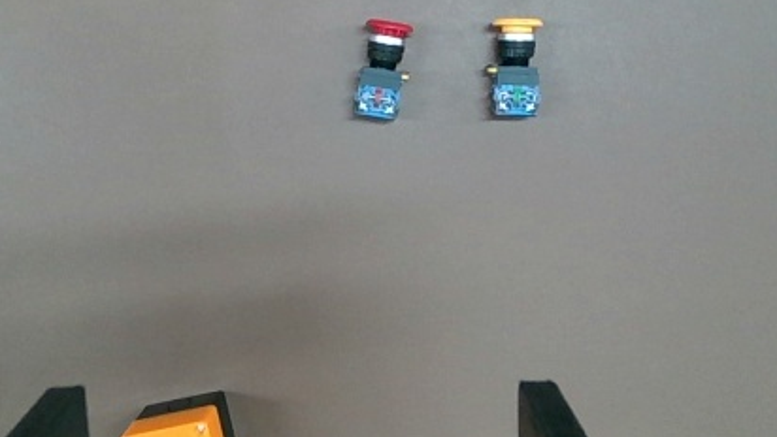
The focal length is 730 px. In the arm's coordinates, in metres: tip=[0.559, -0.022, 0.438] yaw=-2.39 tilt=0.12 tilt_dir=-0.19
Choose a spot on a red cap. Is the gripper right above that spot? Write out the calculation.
Red cap: at (391, 29)
Where the gripper would land: (373, 194)
Error right in the image ≈ 0.017 m
Error up in the image ≈ 0.132 m
Image right, in the arm's axes = (cos(yaw), sin(yaw)) = (cos(-2.39), sin(-2.39)) = (-0.731, -0.683)
Image up, in the arm's axes = (-sin(yaw), cos(yaw)) = (0.683, -0.731)
Move = error right × image right + error up × image up = 0.017 × (-0.731, -0.683) + 0.132 × (0.683, -0.731) = (0.078, -0.108) m
Target = tip + move = (0.559, -0.022) + (0.078, -0.108) = (0.637, -0.130) m
Distance to move = √(0.078² + (-0.108)²) = 0.133 m
Lined up (within 0.02 m)? 0.133 ≥ 0.02, so no
